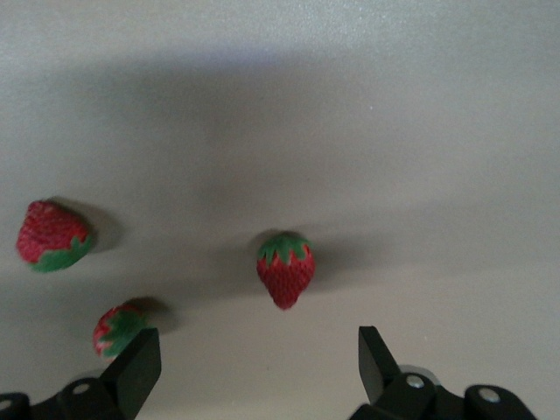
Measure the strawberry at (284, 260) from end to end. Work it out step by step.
True size ≈ 3.3 cm
Edge pixels: (271, 238), (302, 290)
Apparent size = sqrt((302 - 271)^2 + (290 - 238)^2) = 61 px
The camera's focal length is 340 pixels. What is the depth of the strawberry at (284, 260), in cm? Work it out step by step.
Distance from the camera = focal length * true size / apparent size = 340 * 3.3 / 61 = 18.4 cm
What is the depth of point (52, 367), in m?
0.237
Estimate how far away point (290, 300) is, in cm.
18.6
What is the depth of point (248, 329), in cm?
22.4
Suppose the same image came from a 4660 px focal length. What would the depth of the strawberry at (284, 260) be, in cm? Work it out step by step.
Distance from the camera = focal length * true size / apparent size = 4660 * 3.3 / 61 = 252.1 cm
